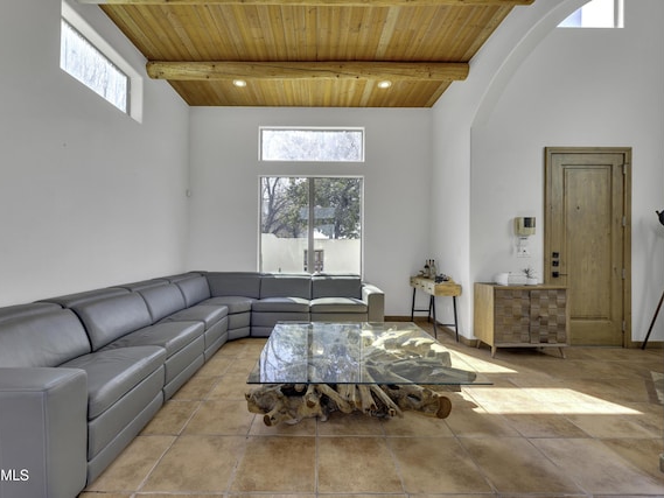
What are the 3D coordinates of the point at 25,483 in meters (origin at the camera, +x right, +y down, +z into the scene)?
(-1.18, 0.90, 1.25)

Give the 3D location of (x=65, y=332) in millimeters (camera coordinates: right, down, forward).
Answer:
(-1688, 532, 2080)

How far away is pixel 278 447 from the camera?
191 cm

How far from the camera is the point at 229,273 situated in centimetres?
494

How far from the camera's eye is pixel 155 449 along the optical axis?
185 centimetres

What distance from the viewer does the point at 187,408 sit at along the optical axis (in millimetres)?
2339

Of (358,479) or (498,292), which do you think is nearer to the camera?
(358,479)

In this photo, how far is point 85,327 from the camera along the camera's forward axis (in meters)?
2.28

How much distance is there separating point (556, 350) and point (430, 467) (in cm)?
291

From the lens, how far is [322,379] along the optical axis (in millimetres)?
1896

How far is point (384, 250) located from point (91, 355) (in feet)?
13.2

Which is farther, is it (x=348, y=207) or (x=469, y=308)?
(x=348, y=207)

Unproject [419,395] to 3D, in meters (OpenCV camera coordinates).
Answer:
(0.59, 0.99, 2.29)

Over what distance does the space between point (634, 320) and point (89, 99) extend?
6096 mm

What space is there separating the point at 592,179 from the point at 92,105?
5.30 meters

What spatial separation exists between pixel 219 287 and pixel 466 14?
431 centimetres

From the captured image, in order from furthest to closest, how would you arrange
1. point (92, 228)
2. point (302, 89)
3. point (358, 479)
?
point (302, 89)
point (92, 228)
point (358, 479)

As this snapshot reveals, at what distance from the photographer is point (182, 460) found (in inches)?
69.8

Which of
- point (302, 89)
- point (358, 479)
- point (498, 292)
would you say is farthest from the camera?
point (302, 89)

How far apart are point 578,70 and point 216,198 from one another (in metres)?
5.00

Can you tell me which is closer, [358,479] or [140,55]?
[358,479]

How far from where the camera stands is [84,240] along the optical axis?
280 cm

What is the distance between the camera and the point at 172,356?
245 centimetres
